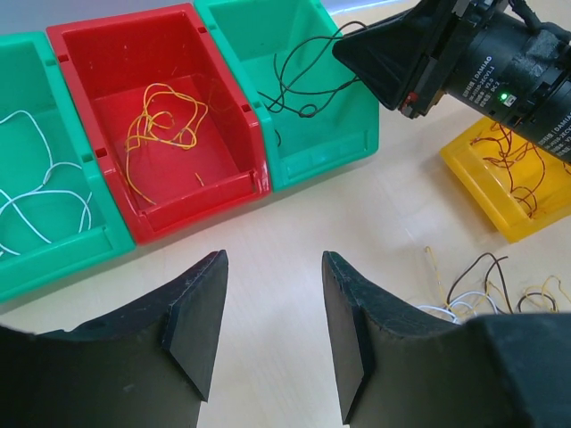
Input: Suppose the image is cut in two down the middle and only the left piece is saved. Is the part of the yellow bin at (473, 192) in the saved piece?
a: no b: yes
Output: a
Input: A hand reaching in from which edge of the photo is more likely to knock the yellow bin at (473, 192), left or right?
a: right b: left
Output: a
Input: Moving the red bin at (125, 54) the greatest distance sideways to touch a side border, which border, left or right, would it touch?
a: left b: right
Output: b
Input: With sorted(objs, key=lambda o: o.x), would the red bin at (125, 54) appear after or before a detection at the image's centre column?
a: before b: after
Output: a
